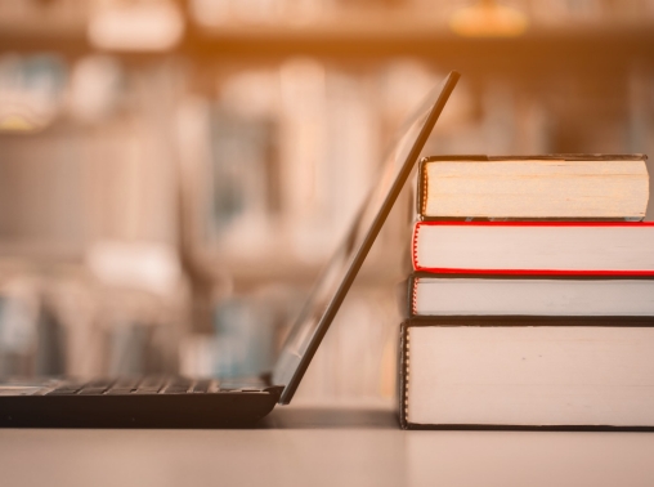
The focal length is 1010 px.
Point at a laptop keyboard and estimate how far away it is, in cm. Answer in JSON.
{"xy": [138, 387], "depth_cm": 64.0}
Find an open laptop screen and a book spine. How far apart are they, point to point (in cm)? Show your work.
Open laptop screen: at (358, 242), depth ≈ 65.4 cm
Book spine: at (403, 375), depth ≈ 58.8 cm
Offset in the image plane ≈ 8.1 cm
Depth offset = 65.4 − 58.8 = 6.6 cm
Straight-line distance = √(offset in the image plane² + depth offset²) = √(8.1² + 6.6²) = 10.4 cm
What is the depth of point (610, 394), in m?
0.586
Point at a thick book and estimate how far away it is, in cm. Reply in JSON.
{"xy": [533, 186], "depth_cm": 59.3}
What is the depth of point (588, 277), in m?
0.587
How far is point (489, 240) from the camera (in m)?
0.590
